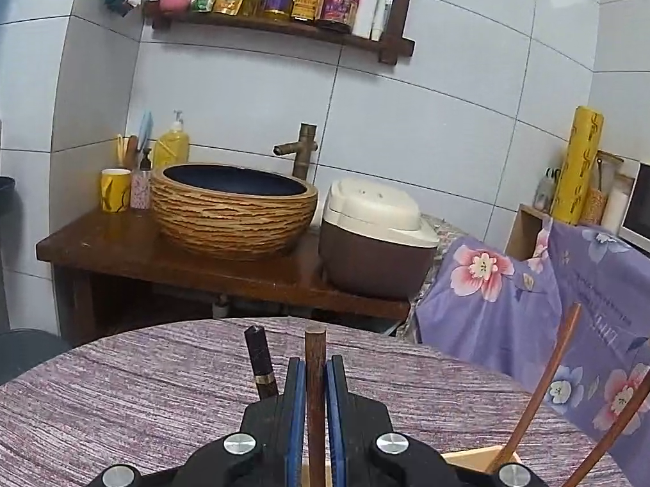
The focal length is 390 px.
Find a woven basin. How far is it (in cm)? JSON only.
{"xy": [234, 210], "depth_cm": 71.3}
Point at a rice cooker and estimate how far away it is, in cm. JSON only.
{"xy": [373, 242], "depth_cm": 68.7}
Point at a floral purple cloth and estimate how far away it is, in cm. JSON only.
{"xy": [604, 326], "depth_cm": 73.3}
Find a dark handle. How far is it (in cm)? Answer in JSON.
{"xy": [261, 358], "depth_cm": 15.6}
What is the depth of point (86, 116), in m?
0.779
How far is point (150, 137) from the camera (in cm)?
103.9
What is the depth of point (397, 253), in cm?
69.6
